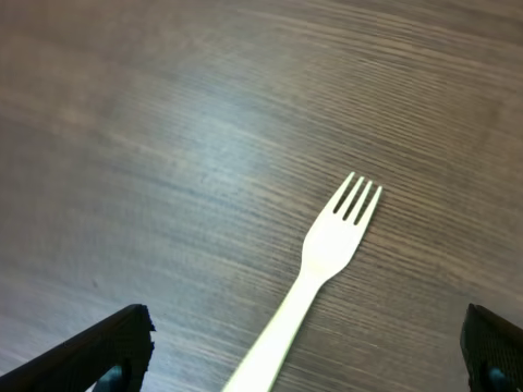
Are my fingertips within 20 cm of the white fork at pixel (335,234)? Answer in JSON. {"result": true}
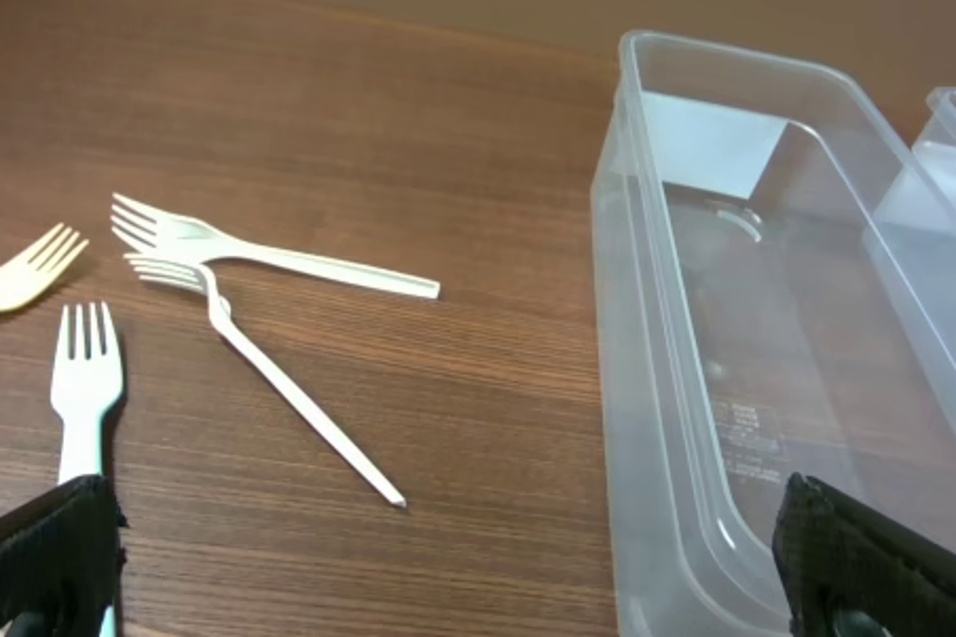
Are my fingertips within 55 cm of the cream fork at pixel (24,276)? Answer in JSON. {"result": true}
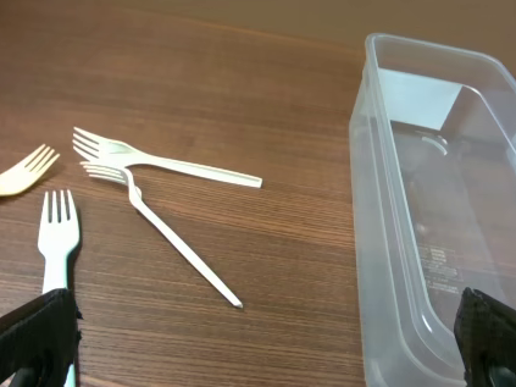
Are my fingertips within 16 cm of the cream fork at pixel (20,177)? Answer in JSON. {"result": false}
